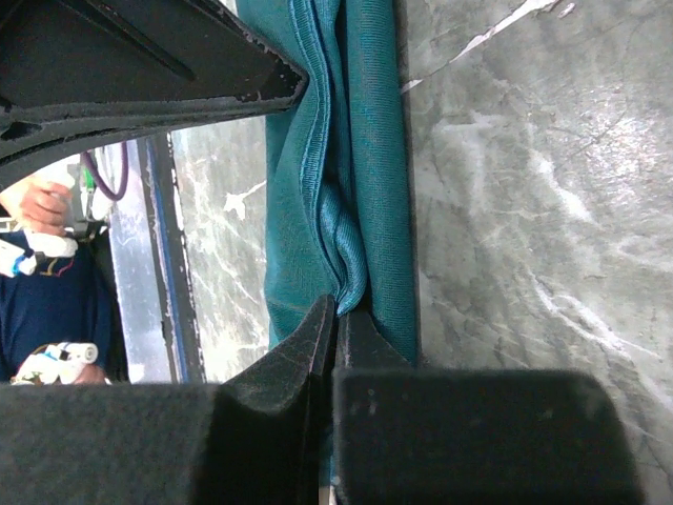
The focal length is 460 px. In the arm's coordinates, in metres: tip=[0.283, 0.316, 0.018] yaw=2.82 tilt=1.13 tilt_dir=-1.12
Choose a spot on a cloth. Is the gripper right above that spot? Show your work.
Cloth: at (338, 216)
Where the gripper would land: (364, 303)
Offset right in the image ≈ 0.006 m, ignoring height (the point only appears left of the landing spot because of the viewpoint)
Offset up in the image ≈ 0.030 m
Image right, in the arm's axes = (cos(yaw), sin(yaw)) = (cos(2.82), sin(2.82)) = (-0.949, 0.316)
Image up, in the arm's axes = (-sin(yaw), cos(yaw)) = (-0.316, -0.949)
Move = offset right × image right + offset up × image up = 0.006 × (-0.949, 0.316) + 0.030 × (-0.316, -0.949) = (-0.015, -0.027) m
Target = tip + move = (0.283, 0.316) + (-0.015, -0.027) = (0.268, 0.289) m
Length of the move = √((-0.015)² + (-0.027)²) = 0.031 m
Lined up (within 0.02 m)? 0.031 ≥ 0.02, so no
